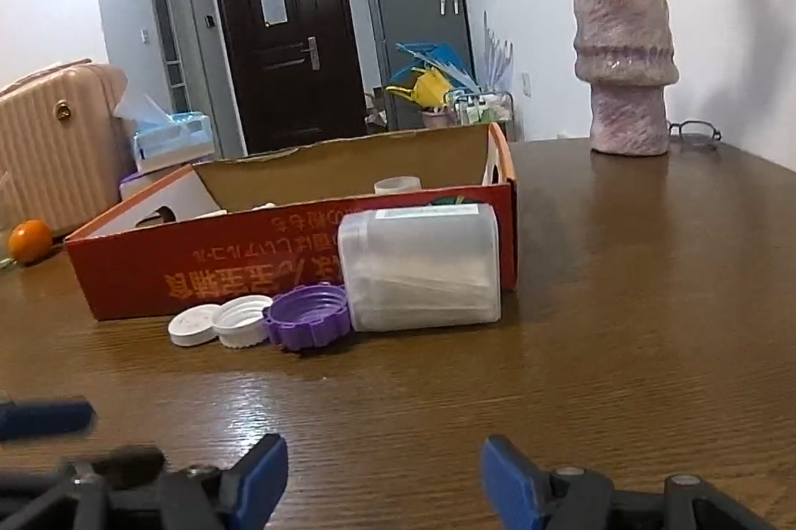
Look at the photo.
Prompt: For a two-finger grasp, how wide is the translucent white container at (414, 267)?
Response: roughly 3.3 inches

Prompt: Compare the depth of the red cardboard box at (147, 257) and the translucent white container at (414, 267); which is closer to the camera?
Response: the translucent white container

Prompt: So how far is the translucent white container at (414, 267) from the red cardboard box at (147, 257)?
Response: roughly 7.6 inches

